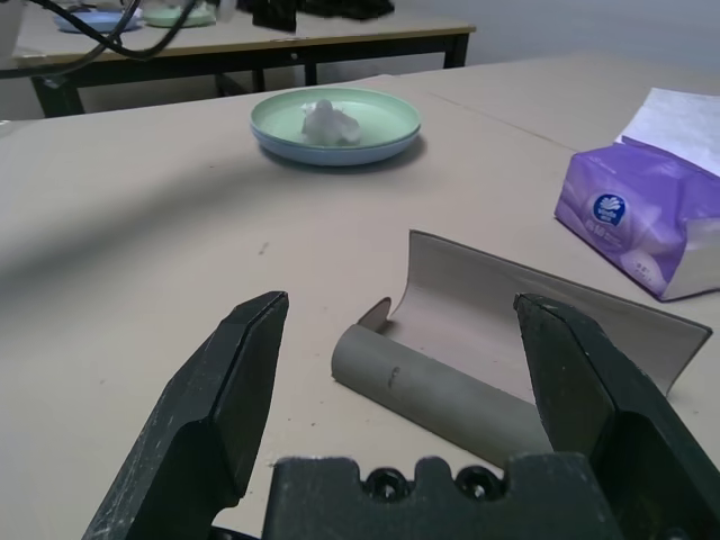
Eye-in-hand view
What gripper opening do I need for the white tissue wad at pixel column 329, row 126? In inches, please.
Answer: 2.2 inches
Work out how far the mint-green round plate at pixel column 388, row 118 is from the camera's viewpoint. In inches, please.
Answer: 20.8 inches
